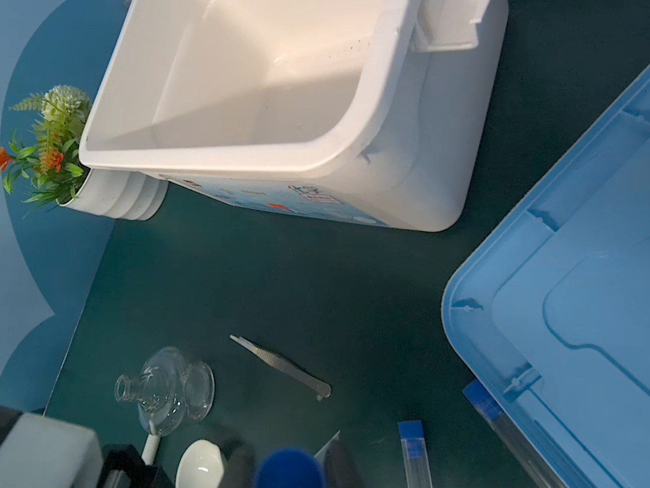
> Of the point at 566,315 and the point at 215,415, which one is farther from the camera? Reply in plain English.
Measured from the camera, the farther of the point at 215,415 and the point at 566,315 is the point at 215,415.
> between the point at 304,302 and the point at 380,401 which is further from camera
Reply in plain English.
Out of the point at 304,302 and the point at 380,401, the one further from the camera is the point at 304,302.
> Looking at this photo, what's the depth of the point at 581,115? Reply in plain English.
From where the picture was taken, the point at 581,115 is about 28.5cm away.
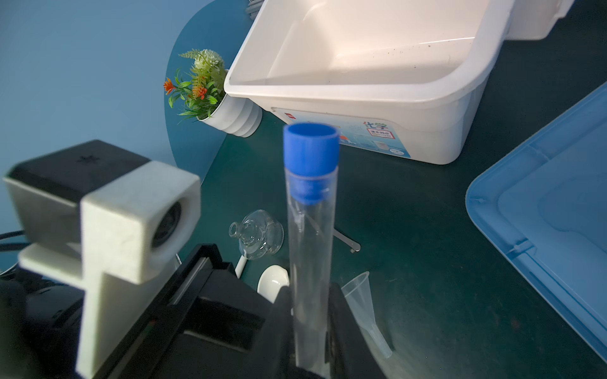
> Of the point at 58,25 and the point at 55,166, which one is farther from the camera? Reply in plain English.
Measured from the camera, the farther of the point at 55,166 and the point at 58,25 is the point at 58,25.
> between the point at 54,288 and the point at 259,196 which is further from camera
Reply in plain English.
Out of the point at 54,288 and the point at 259,196, the one further from the camera is the point at 259,196.
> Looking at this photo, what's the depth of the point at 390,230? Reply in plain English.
From where the picture was taken, the point at 390,230 is about 28.1cm away.
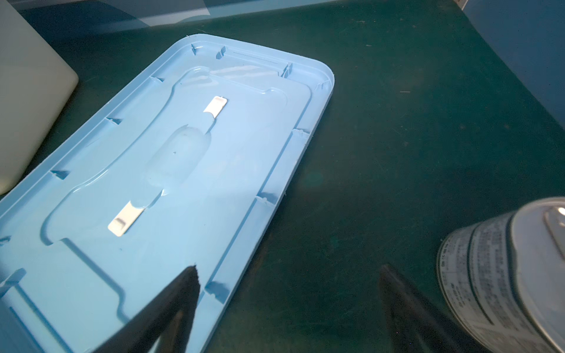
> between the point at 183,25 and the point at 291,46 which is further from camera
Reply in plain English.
Out of the point at 183,25 and the point at 291,46, the one further from the camera is the point at 183,25.
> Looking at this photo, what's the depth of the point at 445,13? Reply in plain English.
From where the picture was taken, the point at 445,13 is about 28.6cm away.
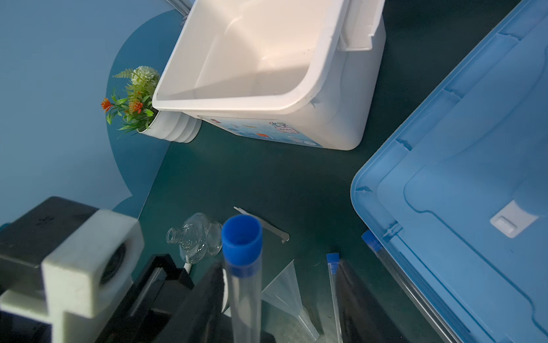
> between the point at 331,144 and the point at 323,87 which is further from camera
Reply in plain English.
Out of the point at 331,144 and the point at 323,87, the one further from the camera is the point at 331,144.
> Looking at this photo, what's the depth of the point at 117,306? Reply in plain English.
From where the picture was taken, the point at 117,306 is about 14.6cm away.
